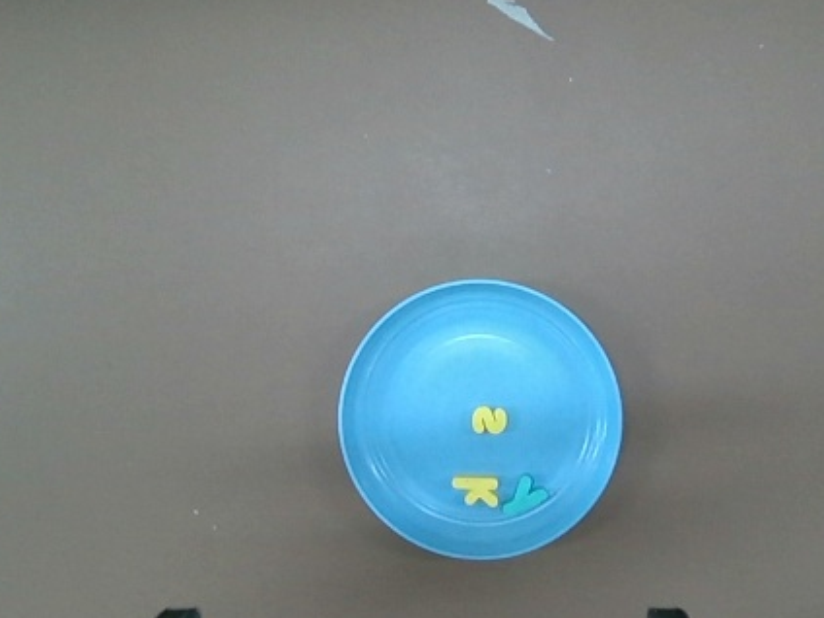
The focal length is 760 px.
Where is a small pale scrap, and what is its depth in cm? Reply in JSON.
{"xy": [517, 12], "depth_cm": 53.1}
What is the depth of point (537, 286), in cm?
54.3
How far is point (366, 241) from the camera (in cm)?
54.4
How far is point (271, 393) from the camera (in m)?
0.552
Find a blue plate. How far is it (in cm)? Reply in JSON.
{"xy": [479, 401], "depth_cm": 54.2}
